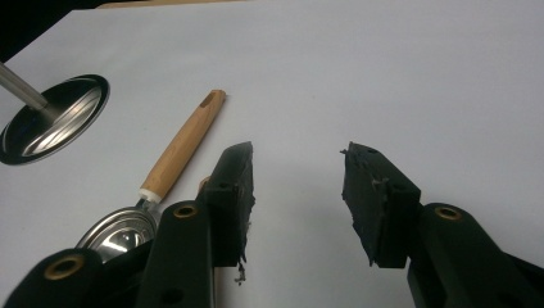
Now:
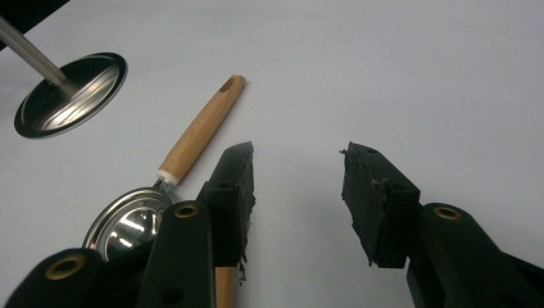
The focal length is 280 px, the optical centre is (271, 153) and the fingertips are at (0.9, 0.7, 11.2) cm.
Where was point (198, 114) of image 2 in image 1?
[179, 131]
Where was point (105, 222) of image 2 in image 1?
[89, 244]
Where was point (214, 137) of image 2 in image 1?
[197, 152]
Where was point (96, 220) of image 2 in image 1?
[80, 242]
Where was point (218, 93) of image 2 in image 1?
[199, 108]
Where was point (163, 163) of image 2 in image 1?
[145, 182]
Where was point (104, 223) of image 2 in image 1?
[88, 245]
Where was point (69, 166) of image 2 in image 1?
[52, 190]
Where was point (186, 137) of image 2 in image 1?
[167, 154]
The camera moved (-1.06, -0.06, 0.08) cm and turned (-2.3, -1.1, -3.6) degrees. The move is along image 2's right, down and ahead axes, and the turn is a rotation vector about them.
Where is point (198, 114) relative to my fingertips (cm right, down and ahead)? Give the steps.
Match in image 1: (179, 131)
Lens distortion: small
Corrected for the turn = (179, 131) rotated by (2.3, 1.1, 3.6) degrees = (186, 114)
Shift in x = 186 - 198 = -12 px
Pixels from centre = 186 - 271 = -85 px
Depth = (focal length * move right - pixels from centre * move ahead) / shift = (280 * (-1.06) - (-85) * 0.08) / (-12) = (-296.8 - (-6.8)) / (-12) = -290 / (-12) = 24.2 cm
Right of the camera = (x - centre x) * depth / focal length = (198 - 271) * 24.2 / 280 = -6.3 cm
Down from the camera = (y - centre y) * depth / focal length = (114 - 153) * 24.2 / 280 = -3.4 cm
Offset = (right, down, depth) - fingertips = (-6.3, -3.4, 24.2) - (0.9, 0.7, 11.2) = (-7.2, -4.1, 13.0) cm
Would the fingertips close on that exact spot? no
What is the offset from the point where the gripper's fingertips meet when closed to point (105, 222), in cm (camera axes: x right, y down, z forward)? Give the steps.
Match in image 1: (89, 244)
Lens distortion: small, but the point shifts too little to triangulate reliably
Depth ≈ 20.9 cm
Right of the camera = (x - centre x) * depth / focal length = (105 - 271) * 20.9 / 280 = -12.4 cm
Down from the camera = (y - centre y) * depth / focal length = (222 - 153) * 20.9 / 280 = 5.2 cm
Offset = (right, down, depth) - fingertips = (-12.4, 5.2, 20.9) - (0.9, 0.7, 11.2) = (-13.3, 4.5, 9.7) cm
Would the fingertips close on that exact spot? no
